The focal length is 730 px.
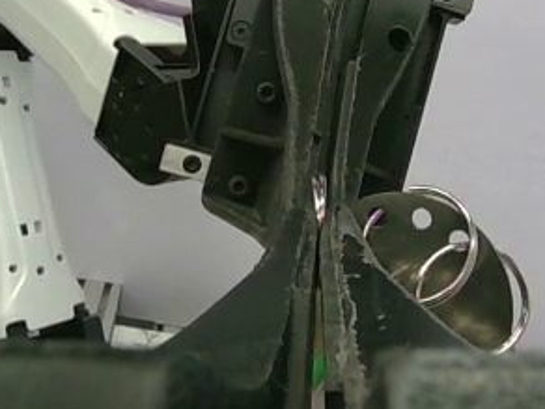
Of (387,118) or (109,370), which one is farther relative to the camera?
(387,118)

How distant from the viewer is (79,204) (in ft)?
2.694

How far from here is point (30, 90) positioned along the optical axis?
1.714 feet

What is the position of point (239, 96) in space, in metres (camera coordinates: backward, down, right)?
(-0.223, -0.033, -0.010)

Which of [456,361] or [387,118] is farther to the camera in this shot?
[387,118]

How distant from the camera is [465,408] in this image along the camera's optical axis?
0.109 ft

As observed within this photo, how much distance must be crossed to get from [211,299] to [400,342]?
0.805 m

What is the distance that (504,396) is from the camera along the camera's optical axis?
0.110 ft

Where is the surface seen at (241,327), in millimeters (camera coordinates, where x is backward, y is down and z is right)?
(-88, 14, -3)

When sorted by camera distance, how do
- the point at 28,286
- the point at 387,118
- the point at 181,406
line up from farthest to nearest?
the point at 28,286, the point at 387,118, the point at 181,406

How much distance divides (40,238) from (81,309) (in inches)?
2.27

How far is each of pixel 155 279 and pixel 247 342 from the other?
79.2 cm

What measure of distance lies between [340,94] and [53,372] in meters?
0.160

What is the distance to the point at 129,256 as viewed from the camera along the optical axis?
33.44 inches

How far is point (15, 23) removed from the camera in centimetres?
43.7

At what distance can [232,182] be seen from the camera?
0.722 ft

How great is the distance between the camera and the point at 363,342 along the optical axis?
8.2 cm

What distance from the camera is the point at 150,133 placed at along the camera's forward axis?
1.143 feet

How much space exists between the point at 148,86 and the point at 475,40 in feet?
1.694

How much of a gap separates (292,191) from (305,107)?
28mm

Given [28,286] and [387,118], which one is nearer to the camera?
[387,118]

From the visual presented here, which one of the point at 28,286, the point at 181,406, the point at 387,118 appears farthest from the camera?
the point at 28,286

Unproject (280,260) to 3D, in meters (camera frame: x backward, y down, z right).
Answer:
(-0.113, 0.008, 0.001)
